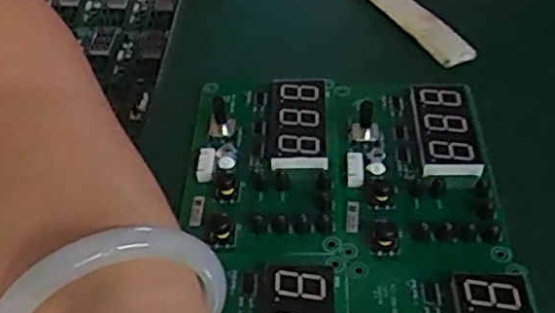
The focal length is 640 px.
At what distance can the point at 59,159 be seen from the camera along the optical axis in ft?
0.67

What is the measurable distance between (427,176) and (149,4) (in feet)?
2.80

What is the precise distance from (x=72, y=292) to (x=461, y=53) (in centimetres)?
29.9

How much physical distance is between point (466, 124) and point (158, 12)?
0.82 m

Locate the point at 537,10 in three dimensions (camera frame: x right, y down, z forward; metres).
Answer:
(0.175, -0.099, 0.441)

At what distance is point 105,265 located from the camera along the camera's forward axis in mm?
158

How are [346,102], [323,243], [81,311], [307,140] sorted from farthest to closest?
[346,102]
[307,140]
[323,243]
[81,311]

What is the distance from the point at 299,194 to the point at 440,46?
154 millimetres

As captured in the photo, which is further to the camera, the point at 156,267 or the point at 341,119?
the point at 341,119

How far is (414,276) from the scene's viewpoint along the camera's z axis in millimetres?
285

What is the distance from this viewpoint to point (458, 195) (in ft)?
1.04

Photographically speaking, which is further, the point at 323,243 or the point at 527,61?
the point at 527,61

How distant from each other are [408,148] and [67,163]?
18.9 centimetres

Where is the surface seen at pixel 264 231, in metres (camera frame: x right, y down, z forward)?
(-0.006, 0.035, 0.299)

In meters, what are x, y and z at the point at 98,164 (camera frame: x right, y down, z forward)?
(-0.058, 0.003, 0.205)

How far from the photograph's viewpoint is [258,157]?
333 mm

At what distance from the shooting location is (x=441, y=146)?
32.7 cm

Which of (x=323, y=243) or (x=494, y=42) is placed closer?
(x=323, y=243)

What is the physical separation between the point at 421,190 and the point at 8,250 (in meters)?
0.20

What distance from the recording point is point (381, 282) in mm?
282

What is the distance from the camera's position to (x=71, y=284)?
0.521 feet

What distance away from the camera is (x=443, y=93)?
0.35m

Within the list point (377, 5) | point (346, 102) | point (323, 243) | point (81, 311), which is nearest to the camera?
point (81, 311)
